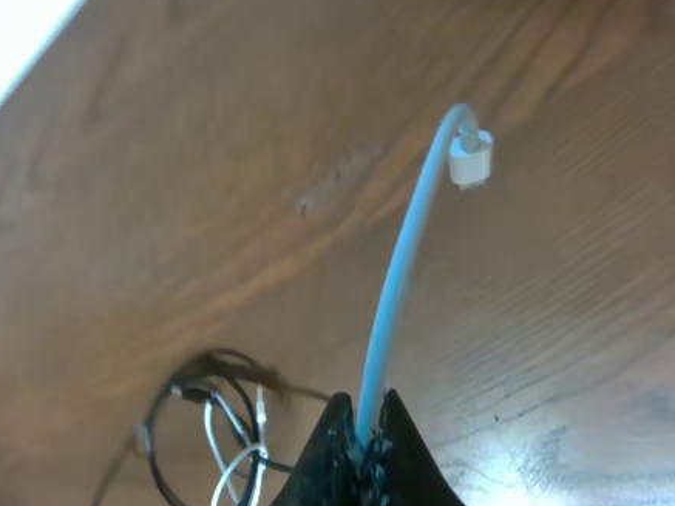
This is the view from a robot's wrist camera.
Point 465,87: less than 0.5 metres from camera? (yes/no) Yes.
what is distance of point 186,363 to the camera About 0.449 metres.
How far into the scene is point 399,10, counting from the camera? About 0.356 metres.
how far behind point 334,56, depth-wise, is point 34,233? About 0.155 metres.
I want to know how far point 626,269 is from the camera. About 0.298 metres.
